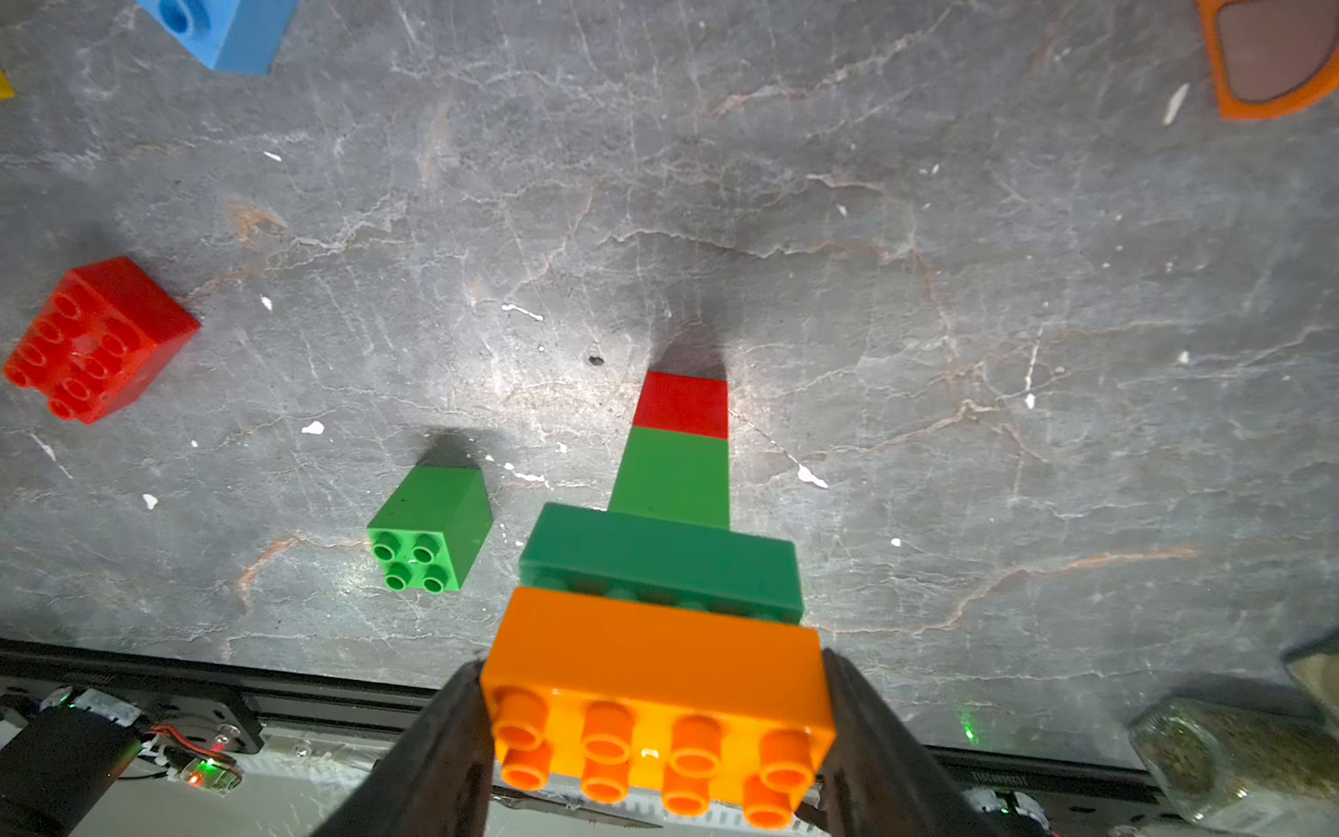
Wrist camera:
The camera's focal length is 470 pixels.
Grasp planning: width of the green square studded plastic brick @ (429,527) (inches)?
1.9
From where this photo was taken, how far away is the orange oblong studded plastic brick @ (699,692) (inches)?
3.3
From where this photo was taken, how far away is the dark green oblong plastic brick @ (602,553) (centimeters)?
10.7
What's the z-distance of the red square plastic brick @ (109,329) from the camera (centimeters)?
17.0
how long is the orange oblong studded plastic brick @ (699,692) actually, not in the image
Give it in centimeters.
6.2
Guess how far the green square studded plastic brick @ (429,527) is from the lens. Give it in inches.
7.2
